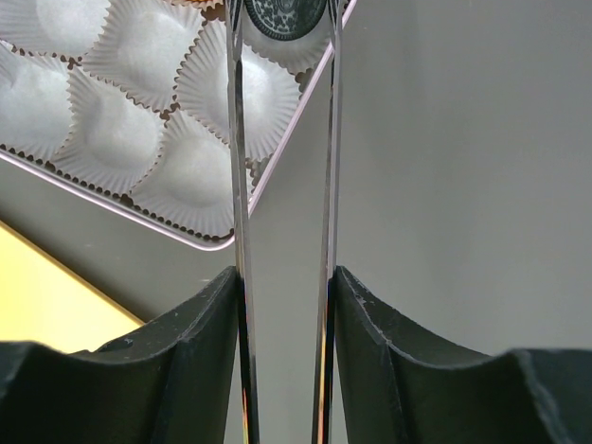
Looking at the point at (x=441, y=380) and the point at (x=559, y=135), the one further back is the point at (x=559, y=135).
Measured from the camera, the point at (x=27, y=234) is 264 mm away.
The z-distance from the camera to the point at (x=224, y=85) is 229 mm.
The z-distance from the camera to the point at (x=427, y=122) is 263 mm.
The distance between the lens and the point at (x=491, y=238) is 285 mm.
